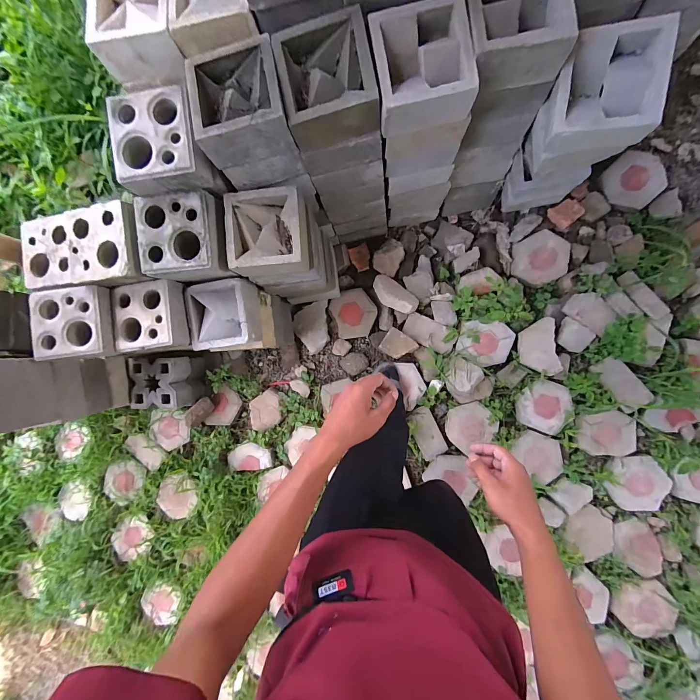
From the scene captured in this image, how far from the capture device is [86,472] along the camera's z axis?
56.24 inches

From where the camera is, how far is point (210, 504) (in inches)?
52.03

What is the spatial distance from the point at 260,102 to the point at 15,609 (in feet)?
7.565

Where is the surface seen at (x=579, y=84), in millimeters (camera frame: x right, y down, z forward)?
(525, -607, 738)

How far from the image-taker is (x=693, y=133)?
1178 millimetres

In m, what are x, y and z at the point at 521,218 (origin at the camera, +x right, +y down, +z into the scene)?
(0.686, -0.525, 1.287)

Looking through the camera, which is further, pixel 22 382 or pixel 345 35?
pixel 22 382

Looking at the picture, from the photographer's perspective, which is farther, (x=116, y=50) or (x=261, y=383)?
(x=261, y=383)

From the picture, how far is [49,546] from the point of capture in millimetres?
1383

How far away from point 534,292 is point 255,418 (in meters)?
1.277

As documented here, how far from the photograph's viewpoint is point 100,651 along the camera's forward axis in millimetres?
1364

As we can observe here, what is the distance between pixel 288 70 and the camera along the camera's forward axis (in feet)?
2.332

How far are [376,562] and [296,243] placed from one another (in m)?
0.722

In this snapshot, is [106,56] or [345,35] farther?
[106,56]

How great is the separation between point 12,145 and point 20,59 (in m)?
0.389

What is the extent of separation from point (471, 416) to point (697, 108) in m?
1.419

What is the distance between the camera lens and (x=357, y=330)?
52.95 inches

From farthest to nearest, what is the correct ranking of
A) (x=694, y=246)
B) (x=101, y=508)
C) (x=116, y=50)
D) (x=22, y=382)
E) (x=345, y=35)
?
(x=101, y=508), (x=694, y=246), (x=22, y=382), (x=116, y=50), (x=345, y=35)

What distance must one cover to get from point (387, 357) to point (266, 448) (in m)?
0.654

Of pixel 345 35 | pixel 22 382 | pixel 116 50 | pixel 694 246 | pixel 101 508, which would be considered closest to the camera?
pixel 345 35

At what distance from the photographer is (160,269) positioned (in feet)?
2.865

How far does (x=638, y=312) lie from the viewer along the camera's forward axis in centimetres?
117.1

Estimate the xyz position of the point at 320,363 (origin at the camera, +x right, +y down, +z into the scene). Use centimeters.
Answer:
(-12.9, 6.0, 139.1)
